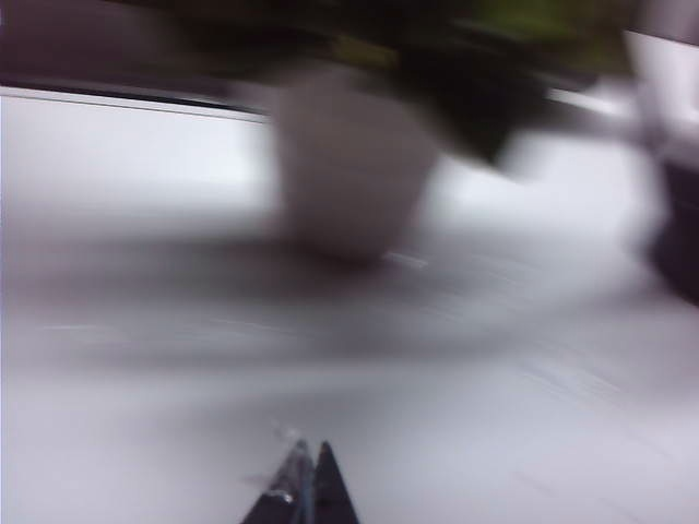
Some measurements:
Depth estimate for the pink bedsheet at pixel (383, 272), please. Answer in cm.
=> Pink bedsheet not found.
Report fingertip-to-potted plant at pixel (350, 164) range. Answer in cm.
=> About 20 centimetres.
